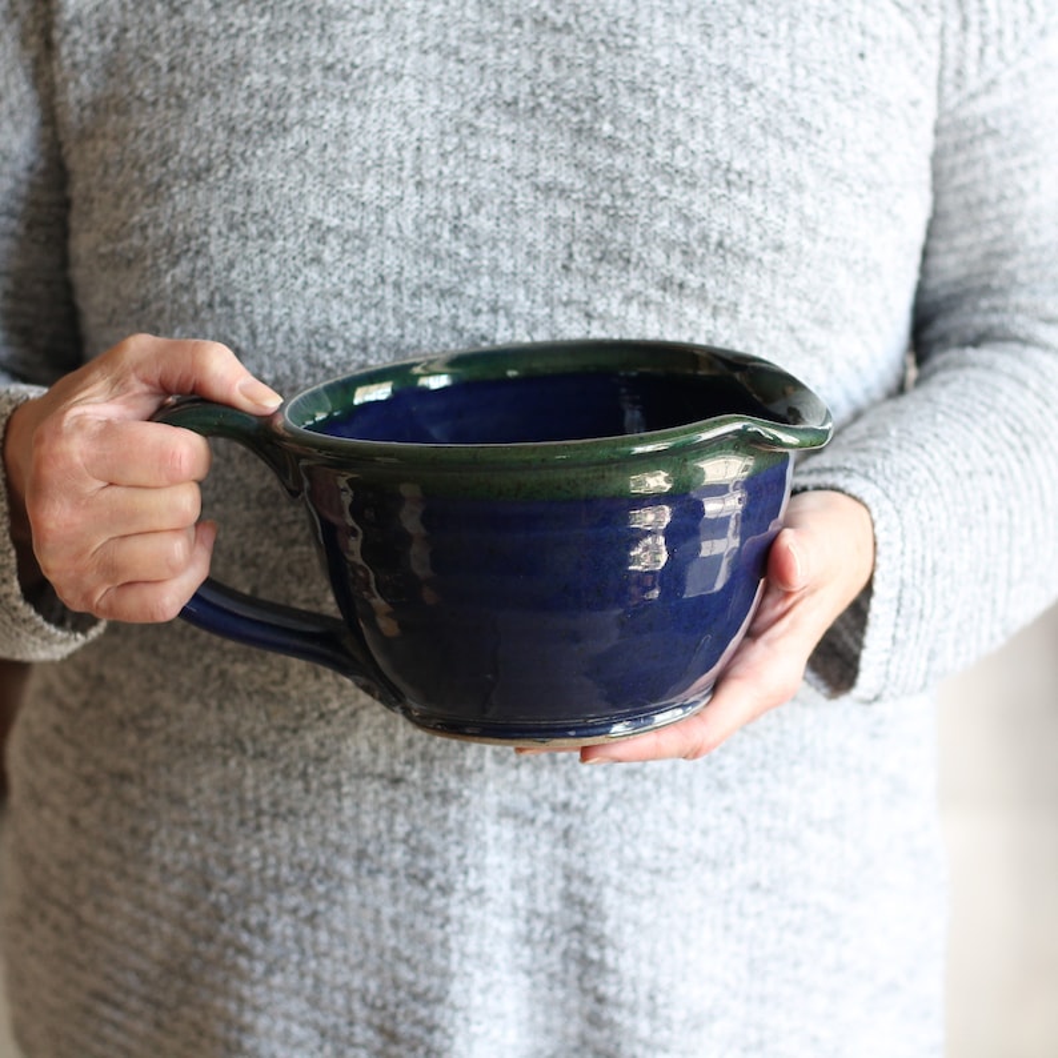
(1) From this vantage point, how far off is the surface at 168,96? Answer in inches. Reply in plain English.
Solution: In this image, the depth of the surface at 168,96 is roughly 30.4 inches.
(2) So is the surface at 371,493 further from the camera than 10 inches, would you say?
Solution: Yes
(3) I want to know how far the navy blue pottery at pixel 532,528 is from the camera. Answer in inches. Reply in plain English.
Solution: The navy blue pottery at pixel 532,528 sits 23.0 inches from the camera.
